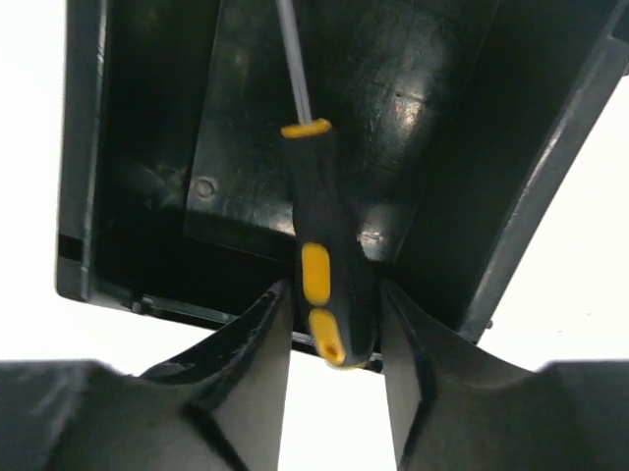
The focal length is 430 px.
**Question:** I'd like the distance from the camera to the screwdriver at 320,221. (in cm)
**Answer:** 13cm.

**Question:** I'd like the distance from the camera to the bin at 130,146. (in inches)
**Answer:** 5in.

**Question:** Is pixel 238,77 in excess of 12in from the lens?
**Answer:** No.

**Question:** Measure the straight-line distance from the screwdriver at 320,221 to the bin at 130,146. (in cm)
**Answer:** 6cm.

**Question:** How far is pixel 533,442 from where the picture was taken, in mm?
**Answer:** 38mm.

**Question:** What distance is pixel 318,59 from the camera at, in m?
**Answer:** 0.16m.

